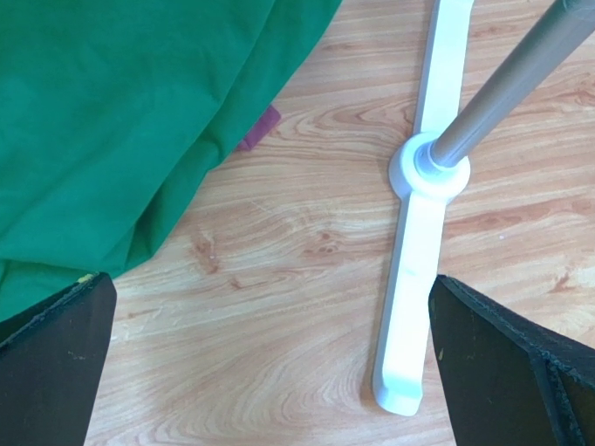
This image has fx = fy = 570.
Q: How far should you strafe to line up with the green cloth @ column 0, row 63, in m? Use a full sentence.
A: With respect to the gripper tips, the lateral displacement of the green cloth is 0.146 metres to the left.
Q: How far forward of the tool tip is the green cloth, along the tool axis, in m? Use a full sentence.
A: The remaining forward travel before the fingers are even with the green cloth is 0.173 metres.
